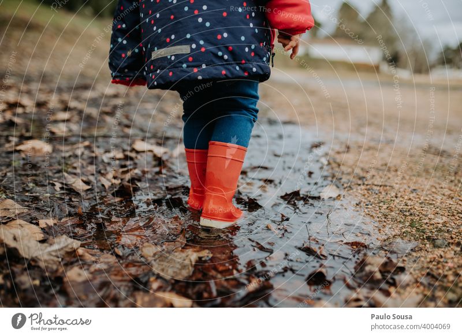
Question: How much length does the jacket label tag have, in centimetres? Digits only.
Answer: 8.0

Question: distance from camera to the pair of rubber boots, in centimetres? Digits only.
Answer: 111.6

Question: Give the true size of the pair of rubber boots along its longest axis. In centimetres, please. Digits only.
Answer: 18.6

